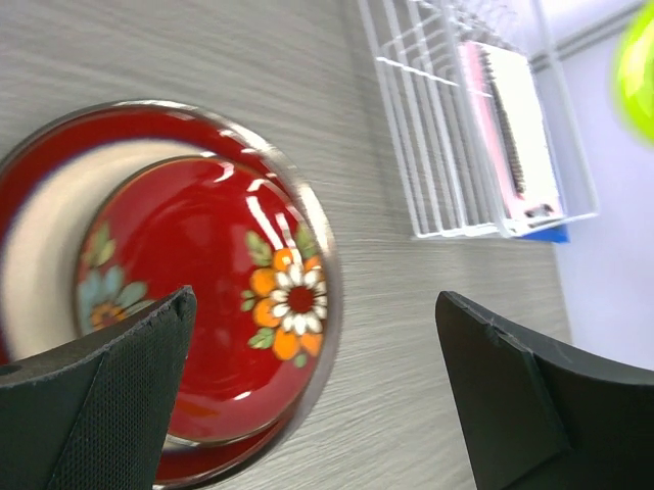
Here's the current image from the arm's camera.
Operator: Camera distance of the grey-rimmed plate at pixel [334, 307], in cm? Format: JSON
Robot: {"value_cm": 28.7}
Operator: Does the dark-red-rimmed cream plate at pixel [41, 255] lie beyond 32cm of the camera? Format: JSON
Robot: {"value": false}
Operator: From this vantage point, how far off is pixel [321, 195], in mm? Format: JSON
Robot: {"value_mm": 354}
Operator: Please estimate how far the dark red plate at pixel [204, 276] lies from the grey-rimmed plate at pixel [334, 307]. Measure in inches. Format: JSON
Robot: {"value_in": 3.9}
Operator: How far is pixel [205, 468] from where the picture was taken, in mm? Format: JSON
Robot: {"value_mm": 203}
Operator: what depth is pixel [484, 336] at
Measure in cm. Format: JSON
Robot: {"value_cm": 10.5}
